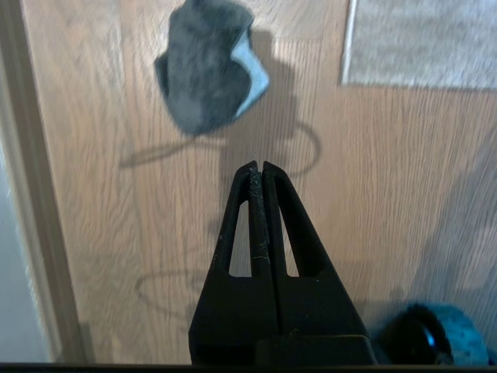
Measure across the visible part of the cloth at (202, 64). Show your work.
Physical size ≈ 12.6 cm
Edge pixels: (157, 76), (254, 52)
Apparent size = √((254 − 157)² + (76 − 52)²) = 100 px
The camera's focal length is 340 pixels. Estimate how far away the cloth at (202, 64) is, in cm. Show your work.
Distance from the camera = focal length × physical size / apparent size = 340 × 12.6 / 100 = 42.8 cm
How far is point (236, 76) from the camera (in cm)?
41.8
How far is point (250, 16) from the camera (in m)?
0.403
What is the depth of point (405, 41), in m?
0.420
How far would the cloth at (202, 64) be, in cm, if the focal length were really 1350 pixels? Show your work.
Distance from the camera = focal length × physical size / apparent size = 1350 × 12.6 / 100 = 170.1 cm
